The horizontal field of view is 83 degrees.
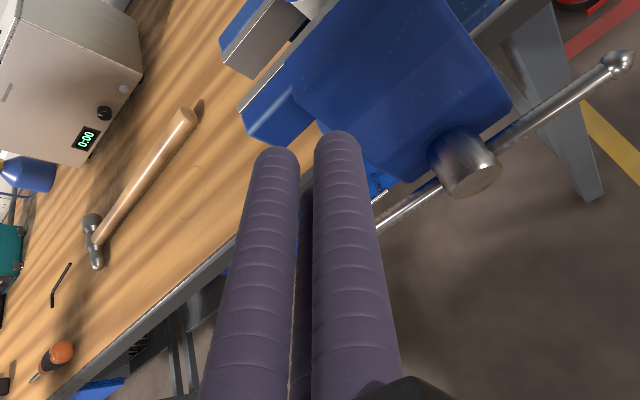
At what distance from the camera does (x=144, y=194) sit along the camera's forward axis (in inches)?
21.52

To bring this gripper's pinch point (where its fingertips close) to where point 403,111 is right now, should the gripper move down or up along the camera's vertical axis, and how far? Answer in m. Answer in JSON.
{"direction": "up", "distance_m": 0.030}

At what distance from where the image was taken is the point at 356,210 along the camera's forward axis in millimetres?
92

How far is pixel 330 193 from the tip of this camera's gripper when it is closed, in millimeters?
44

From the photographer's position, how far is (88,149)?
70.9cm

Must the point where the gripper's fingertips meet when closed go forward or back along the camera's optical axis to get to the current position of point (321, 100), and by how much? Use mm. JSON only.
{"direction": "forward", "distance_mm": 33}

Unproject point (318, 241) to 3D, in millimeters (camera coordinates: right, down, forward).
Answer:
(0, 10, 88)

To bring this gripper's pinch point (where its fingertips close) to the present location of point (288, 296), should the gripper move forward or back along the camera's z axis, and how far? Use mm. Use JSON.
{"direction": "back", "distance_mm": 55}

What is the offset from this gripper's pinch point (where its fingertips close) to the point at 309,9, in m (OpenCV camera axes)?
(-0.002, -0.080, 0.039)

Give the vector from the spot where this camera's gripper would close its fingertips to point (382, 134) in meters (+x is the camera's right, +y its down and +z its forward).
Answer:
(0.035, -0.020, 0.048)

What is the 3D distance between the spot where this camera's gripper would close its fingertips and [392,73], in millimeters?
64

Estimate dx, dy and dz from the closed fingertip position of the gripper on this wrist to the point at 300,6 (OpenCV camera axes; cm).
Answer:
(-0.7, -8.1, 3.9)

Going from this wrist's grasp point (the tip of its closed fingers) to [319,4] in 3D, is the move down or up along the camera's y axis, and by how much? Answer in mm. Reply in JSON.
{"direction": "up", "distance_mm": 81}

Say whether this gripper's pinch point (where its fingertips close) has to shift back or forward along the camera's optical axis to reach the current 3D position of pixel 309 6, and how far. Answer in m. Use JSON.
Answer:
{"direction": "forward", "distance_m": 0.037}

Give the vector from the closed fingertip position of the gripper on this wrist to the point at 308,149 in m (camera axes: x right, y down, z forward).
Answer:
(-0.008, -0.033, 0.199)

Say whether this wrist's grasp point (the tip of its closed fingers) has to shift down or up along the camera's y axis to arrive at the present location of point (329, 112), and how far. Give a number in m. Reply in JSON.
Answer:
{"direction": "up", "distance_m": 0.029}

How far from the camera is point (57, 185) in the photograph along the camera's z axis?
86.5cm

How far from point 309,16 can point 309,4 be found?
1.0 cm

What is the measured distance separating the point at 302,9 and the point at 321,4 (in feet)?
0.035
